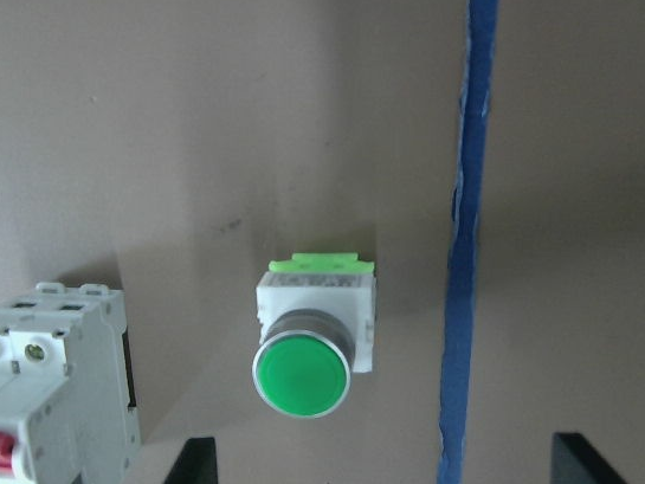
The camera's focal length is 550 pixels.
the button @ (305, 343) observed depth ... 147 millimeters
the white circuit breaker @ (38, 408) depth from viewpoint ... 167 millimeters
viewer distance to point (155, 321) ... 220 millimeters
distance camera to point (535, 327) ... 203 millimeters
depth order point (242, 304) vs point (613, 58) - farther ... point (242, 304)
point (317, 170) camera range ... 195 millimeters
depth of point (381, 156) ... 191 millimeters
